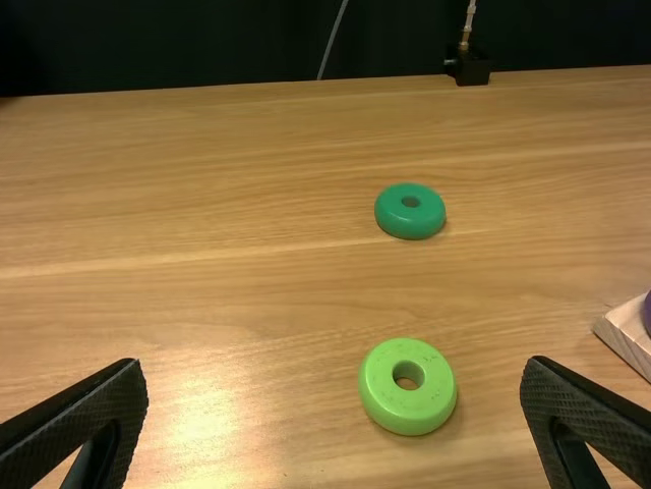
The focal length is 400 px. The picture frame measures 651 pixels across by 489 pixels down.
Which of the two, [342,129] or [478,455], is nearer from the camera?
[478,455]

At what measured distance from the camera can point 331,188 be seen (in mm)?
373

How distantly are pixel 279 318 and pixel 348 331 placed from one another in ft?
0.15

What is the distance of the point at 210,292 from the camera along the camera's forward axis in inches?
10.97

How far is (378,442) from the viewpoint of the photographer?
203mm

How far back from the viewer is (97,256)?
1.005ft

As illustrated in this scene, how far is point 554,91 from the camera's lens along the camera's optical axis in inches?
21.45

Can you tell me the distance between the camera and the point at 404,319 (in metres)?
0.26

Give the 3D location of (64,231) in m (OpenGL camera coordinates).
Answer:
(-0.220, 0.009, -0.328)

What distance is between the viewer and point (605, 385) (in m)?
0.23

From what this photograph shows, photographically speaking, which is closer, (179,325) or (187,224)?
(179,325)

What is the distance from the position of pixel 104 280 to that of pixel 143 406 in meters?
0.24

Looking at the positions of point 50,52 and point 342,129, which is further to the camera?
point 50,52

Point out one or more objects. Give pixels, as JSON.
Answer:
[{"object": "light green ring", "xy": [407, 386]}]

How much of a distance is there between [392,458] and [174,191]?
11.50 inches

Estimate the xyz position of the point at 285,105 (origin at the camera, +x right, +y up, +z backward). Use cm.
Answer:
(-5.6, 17.6, -51.0)

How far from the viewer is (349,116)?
1.597 ft

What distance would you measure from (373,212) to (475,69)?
1.104 ft
